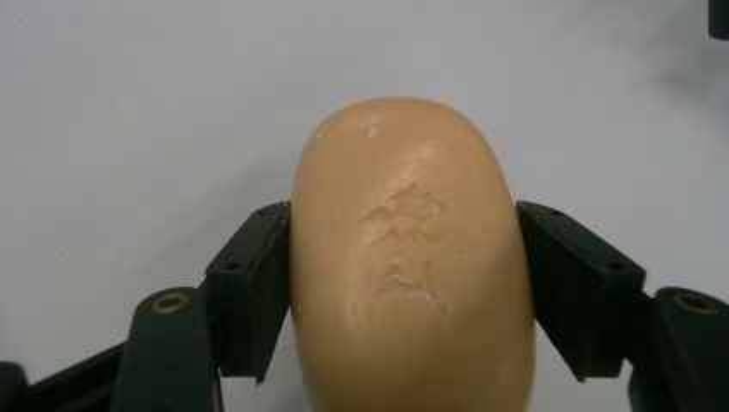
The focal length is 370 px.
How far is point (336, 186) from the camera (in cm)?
8.5
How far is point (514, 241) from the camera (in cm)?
8.5
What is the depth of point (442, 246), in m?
0.079
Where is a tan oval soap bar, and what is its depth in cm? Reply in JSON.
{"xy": [411, 292], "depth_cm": 7.5}
